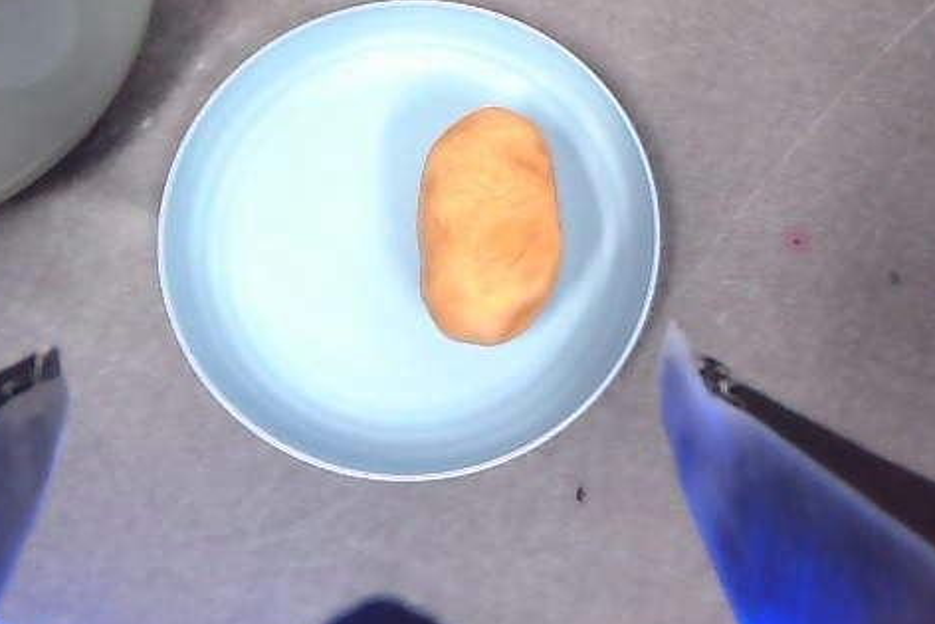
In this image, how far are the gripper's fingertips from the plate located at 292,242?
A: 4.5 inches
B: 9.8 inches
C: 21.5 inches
B

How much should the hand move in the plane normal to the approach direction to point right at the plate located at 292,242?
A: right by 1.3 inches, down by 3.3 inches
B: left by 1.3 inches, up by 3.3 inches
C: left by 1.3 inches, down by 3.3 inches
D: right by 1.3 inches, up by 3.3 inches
C

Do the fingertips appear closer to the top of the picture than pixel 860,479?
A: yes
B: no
A

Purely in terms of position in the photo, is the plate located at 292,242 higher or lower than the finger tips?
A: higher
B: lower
A

